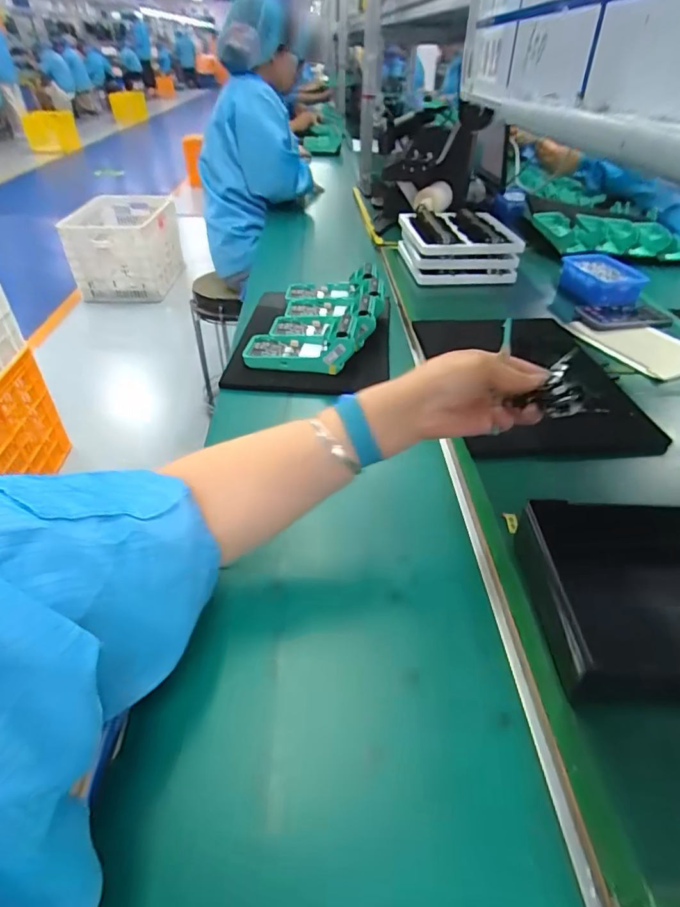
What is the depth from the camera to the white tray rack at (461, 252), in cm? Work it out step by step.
Edges: (397, 247), (524, 247)
Physical size across the line of sight ≈ 26.9 cm
Size in the image = 524 - 397 = 127 px
Focal length ≈ 480 px
Distance = focal length × physical size / size in the image = 480 × 26.9 / 127 = 101.7 cm
